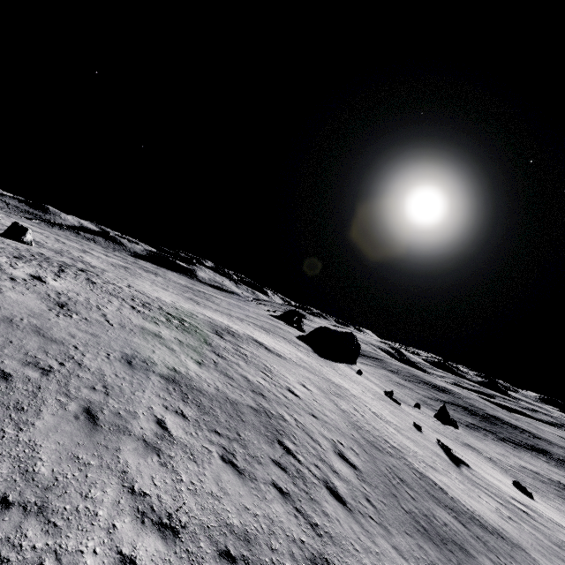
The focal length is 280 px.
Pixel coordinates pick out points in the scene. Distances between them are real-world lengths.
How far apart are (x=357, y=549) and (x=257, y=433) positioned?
4568 mm

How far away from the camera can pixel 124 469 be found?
6258 mm

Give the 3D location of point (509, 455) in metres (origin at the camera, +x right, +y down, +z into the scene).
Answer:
(43.45, 33.16, 54.00)

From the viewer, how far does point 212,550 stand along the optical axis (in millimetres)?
5645

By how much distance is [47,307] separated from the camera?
13023mm

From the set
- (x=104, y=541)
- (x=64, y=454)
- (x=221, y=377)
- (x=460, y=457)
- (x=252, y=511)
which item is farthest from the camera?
(x=460, y=457)

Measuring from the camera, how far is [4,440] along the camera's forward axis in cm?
557

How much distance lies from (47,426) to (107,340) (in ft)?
21.3

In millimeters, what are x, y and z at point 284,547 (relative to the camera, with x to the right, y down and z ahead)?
(52, 6247, 6652)

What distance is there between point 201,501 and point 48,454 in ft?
11.1

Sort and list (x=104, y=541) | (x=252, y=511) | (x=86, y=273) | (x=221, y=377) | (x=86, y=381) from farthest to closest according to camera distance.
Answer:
(x=86, y=273), (x=221, y=377), (x=86, y=381), (x=252, y=511), (x=104, y=541)

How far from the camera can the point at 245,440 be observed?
1008 centimetres

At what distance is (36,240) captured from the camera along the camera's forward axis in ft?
149

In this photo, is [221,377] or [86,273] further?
[86,273]

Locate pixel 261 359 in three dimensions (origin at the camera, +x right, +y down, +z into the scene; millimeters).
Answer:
(-1617, 6020, 22016)

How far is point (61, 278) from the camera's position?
19.3m

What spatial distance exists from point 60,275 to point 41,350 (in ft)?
44.8

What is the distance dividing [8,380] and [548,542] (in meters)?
28.4

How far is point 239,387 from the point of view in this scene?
559 inches

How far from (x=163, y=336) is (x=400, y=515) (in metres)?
14.1

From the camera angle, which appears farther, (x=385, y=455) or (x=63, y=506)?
(x=385, y=455)

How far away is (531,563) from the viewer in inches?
499

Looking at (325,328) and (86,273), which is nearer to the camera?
(86,273)
